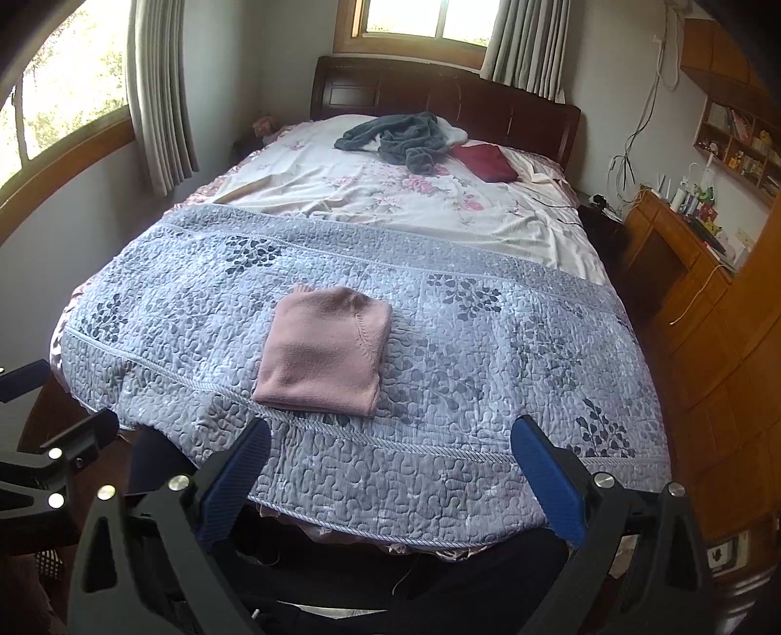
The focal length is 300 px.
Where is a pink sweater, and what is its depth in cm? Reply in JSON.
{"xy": [326, 340], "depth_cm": 52.7}
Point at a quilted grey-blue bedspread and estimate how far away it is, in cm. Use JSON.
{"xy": [494, 338], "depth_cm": 63.5}
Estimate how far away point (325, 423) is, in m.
0.485
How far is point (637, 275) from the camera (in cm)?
168.2
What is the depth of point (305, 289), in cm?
68.4
